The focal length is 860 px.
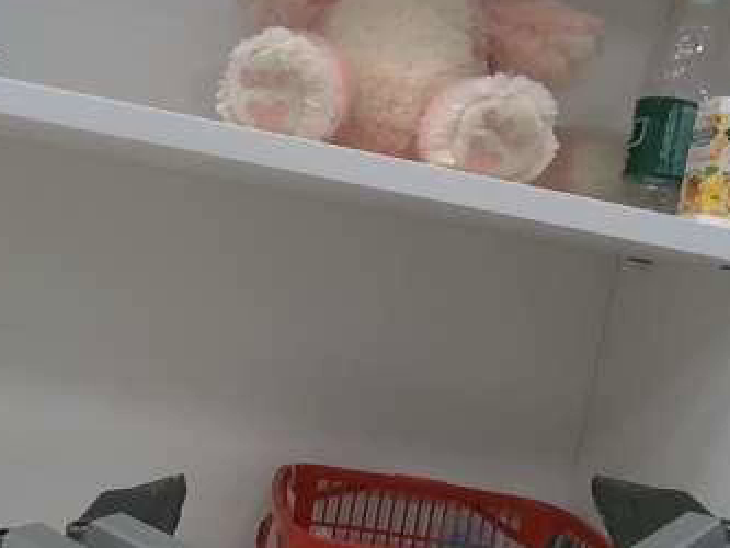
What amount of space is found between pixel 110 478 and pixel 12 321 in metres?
0.148

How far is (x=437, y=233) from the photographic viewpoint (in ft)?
2.301

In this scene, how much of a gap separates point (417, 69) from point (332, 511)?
359 mm

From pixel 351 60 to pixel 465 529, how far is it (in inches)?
15.41

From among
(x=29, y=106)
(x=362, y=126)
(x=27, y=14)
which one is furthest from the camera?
(x=27, y=14)

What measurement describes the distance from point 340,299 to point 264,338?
0.069 metres

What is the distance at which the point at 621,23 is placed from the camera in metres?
0.710

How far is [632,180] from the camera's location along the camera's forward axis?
58.8cm

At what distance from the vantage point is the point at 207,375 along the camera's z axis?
0.684 metres

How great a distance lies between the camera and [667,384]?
601mm

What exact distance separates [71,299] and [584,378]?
425mm

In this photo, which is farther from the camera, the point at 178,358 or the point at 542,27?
the point at 178,358

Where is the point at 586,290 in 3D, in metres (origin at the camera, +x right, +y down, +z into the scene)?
(0.185, 0.014, 0.721)

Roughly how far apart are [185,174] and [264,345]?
0.149 meters

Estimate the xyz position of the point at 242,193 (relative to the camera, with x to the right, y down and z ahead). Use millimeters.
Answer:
(-97, -63, 679)

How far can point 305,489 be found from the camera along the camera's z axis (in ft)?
2.228

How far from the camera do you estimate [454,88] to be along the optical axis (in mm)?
520

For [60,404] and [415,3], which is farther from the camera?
[60,404]

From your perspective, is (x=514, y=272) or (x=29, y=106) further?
(x=514, y=272)

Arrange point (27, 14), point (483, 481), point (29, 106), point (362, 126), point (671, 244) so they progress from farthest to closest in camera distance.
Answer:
point (483, 481), point (27, 14), point (362, 126), point (671, 244), point (29, 106)

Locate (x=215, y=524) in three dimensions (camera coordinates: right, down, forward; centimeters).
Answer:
(-12.2, 20.5, 69.0)

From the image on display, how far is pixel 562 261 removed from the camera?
71.6cm

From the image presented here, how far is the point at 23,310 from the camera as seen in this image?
0.664 metres
